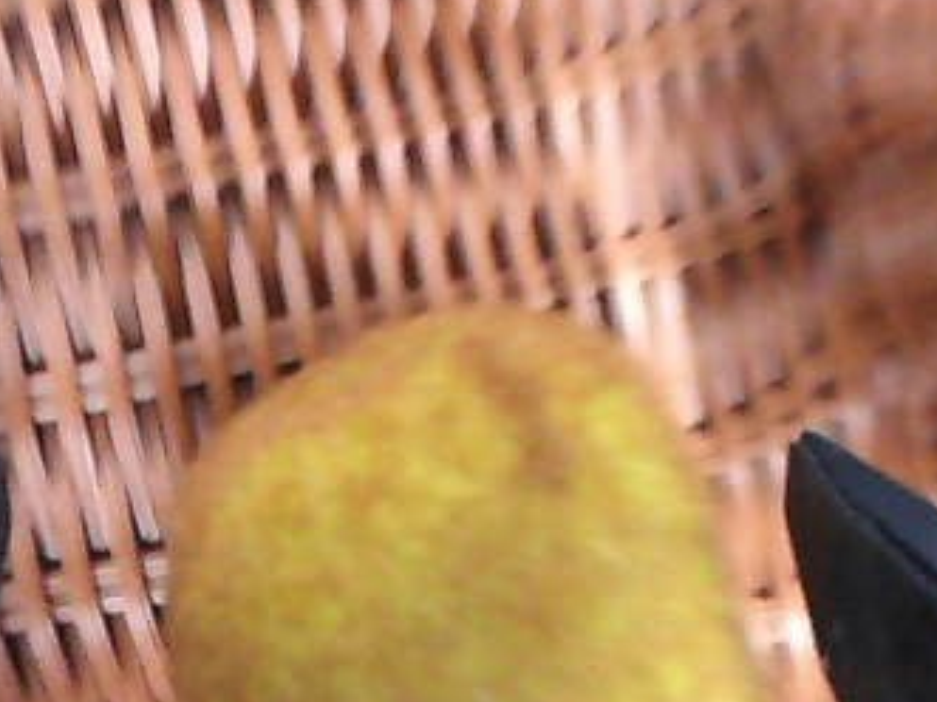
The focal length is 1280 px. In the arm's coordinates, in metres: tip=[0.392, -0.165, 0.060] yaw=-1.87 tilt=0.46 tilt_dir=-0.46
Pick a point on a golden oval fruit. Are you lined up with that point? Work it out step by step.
Golden oval fruit: at (468, 593)
Going straight down, the gripper lands at: (414, 477)
Error right in the picture ≈ 0.003 m
Error up in the picture ≈ -0.005 m
Picture right, in the arm's axes = (cos(yaw), sin(yaw)) = (cos(-1.87), sin(-1.87)) = (-0.295, -0.956)
Picture up, in the arm's axes = (-sin(yaw), cos(yaw)) = (0.956, -0.295)
Move = error right * picture right + error up * picture up = 0.003 * (-0.295, -0.956) + (-0.005) * (0.956, -0.295) = (-0.006, -0.001) m
Goal = tip + move = (0.392, -0.165) + (-0.006, -0.001) = (0.386, -0.166) m
Distance to move = sqrt((-0.006)^2 + (-0.001)^2) = 0.006 m
Lined up (within 0.02 m)? 0.006 < 0.02, so yes
